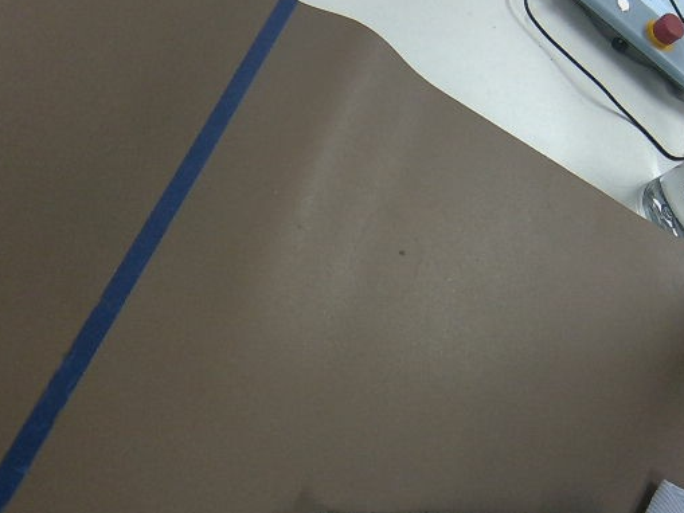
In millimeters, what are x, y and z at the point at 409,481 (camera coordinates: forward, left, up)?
(307, -33, -111)

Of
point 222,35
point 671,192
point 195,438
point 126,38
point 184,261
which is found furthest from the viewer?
point 671,192

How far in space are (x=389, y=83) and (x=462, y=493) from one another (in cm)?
23.7

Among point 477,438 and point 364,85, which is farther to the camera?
point 364,85

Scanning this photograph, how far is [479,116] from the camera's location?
401 millimetres

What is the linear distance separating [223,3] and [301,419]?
23.2 centimetres

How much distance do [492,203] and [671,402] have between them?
0.554 feet

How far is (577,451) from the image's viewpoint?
0.35 m

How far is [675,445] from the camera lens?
1.240 ft

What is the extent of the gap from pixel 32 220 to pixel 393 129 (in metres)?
0.20

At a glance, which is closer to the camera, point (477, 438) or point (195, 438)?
point (195, 438)

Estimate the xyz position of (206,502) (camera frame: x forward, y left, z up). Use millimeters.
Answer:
(270, 58, -106)

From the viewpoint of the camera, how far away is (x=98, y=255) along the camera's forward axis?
286mm

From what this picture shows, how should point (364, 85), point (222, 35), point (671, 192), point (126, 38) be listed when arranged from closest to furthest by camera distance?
point (126, 38) < point (222, 35) < point (364, 85) < point (671, 192)

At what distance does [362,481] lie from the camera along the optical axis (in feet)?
0.98

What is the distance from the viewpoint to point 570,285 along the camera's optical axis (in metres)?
0.39

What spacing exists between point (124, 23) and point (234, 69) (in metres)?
0.06

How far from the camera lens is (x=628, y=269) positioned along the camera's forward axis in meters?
0.41

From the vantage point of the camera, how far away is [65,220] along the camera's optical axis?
0.935ft

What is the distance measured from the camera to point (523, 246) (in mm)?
382

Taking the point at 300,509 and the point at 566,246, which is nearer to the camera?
the point at 300,509

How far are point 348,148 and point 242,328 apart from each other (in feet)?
0.40

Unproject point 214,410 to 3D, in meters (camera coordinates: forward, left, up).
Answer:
(0.284, 0.058, -0.069)
